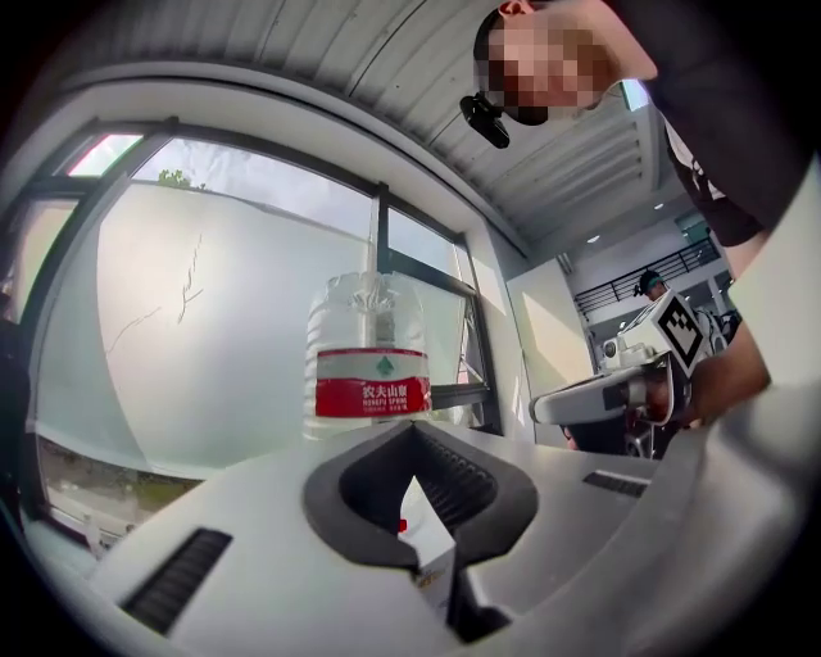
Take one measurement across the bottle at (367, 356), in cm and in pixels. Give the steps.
Actual span ~ 20.2 cm
Edge pixels: (307, 356), (426, 356)
Span in pixels = 426 - 307 = 119 px
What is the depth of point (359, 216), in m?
1.155
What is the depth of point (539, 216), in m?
1.905
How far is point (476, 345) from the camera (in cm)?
145.7
